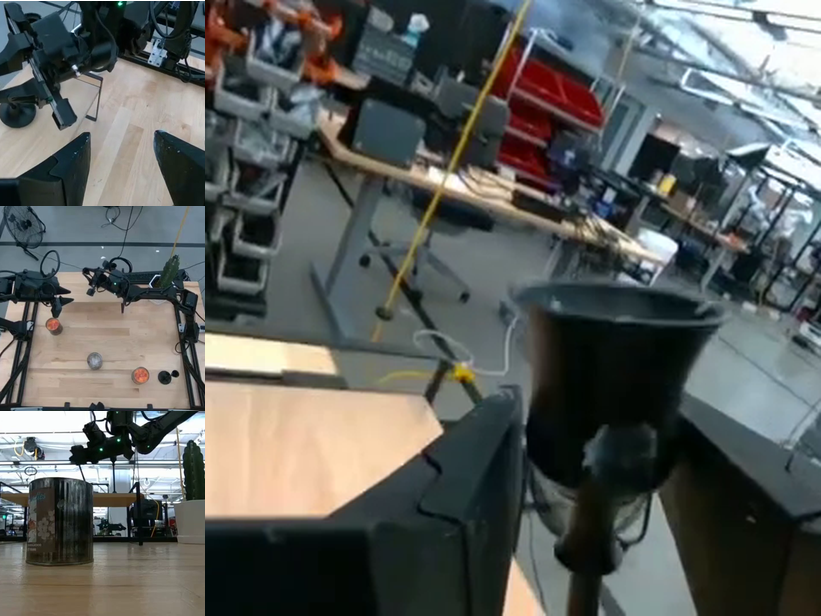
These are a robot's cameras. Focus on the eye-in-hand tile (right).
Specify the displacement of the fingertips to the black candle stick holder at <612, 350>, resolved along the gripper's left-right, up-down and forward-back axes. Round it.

0 cm right, then 2 cm up, then 2 cm back

